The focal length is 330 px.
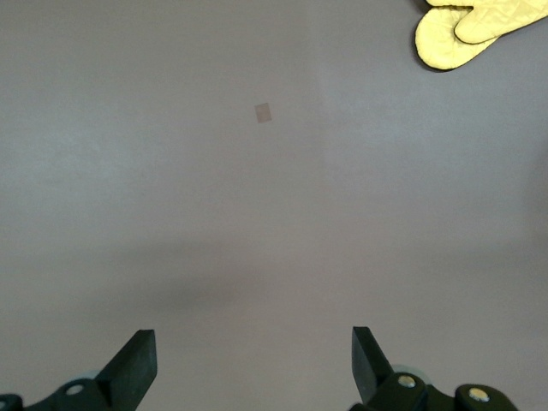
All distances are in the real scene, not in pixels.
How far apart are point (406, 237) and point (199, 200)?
1.191 ft

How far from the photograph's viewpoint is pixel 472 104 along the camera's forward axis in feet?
1.79

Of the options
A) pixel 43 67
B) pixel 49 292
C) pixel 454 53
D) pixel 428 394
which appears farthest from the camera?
pixel 49 292

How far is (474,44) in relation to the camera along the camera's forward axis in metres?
0.52

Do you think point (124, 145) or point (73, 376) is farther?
point (73, 376)

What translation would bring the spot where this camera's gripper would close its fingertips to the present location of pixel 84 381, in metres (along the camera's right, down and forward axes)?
(-0.056, -0.003, -0.051)

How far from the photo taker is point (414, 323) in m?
0.59

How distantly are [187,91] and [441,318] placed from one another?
1.945 feet

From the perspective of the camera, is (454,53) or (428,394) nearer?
(428,394)

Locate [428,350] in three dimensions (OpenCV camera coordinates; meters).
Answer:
(0.275, 0.256, 0.597)

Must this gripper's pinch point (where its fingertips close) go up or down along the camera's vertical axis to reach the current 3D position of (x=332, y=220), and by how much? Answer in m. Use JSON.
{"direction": "up", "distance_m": 0.043}

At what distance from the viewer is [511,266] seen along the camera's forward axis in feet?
1.89

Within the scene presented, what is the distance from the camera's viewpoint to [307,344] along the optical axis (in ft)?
1.97

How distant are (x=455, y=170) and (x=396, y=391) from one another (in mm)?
544

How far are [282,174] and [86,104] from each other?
1.165 ft

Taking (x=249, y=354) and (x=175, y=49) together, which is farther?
(x=249, y=354)

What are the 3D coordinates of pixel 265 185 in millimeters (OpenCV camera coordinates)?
(-20, -41, 568)

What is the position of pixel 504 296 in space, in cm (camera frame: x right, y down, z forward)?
(40.3, 15.5, 58.1)

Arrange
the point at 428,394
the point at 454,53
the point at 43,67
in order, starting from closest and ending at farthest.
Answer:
the point at 428,394 < the point at 454,53 < the point at 43,67

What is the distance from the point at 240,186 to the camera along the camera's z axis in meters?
0.57

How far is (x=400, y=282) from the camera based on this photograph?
1.914 ft

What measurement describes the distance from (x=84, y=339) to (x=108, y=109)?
42.2 centimetres

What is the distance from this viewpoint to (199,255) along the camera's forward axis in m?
0.59

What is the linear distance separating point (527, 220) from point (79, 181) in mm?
779

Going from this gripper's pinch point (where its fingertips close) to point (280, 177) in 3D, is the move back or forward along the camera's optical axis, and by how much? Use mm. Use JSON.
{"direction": "forward", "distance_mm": 402}

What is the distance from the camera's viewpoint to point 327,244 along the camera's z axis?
578 millimetres

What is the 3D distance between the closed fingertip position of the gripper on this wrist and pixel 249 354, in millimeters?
489
